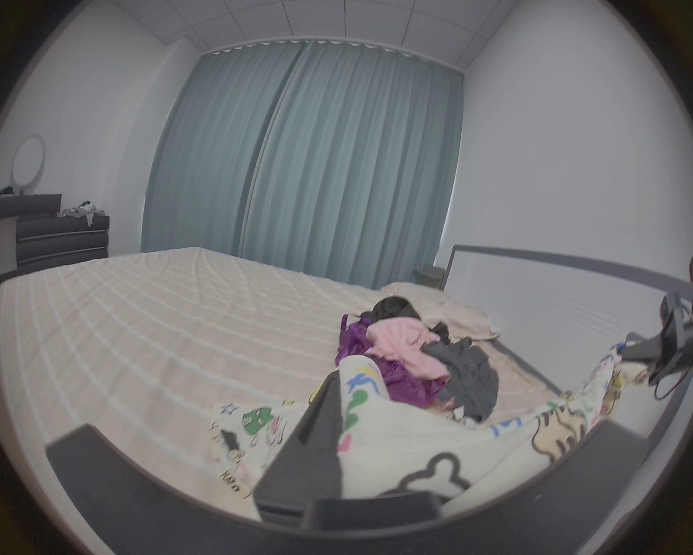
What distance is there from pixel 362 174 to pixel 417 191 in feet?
1.670

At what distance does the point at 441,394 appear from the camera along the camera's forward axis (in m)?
0.310

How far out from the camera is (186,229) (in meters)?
1.512

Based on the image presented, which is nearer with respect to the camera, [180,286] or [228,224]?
[180,286]

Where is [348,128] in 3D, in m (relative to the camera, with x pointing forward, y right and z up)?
(1.353, 0.030, 1.280)

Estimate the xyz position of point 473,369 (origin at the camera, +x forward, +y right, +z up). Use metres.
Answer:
(0.398, 0.332, -0.240)

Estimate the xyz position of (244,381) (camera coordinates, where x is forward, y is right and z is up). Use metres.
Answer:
(0.291, -0.184, -0.190)

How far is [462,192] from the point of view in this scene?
1.281 meters

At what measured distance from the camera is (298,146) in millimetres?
1389

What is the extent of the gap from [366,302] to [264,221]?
116.5 centimetres

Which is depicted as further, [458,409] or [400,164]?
[400,164]

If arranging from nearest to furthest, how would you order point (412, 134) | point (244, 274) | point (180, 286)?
point (180, 286) < point (244, 274) < point (412, 134)

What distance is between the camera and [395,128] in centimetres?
135.0

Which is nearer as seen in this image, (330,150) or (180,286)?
(180,286)

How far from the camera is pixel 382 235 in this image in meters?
1.528

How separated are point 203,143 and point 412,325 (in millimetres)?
2358

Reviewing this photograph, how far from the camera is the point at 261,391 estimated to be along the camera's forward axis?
0.280 metres

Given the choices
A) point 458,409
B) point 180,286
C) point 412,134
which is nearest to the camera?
point 458,409

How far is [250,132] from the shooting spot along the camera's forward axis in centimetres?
134.7

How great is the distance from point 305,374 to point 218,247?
169.8 cm

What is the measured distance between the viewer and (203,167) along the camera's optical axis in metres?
1.399

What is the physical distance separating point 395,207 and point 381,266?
521 mm

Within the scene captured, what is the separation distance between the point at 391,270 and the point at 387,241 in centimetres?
25.7
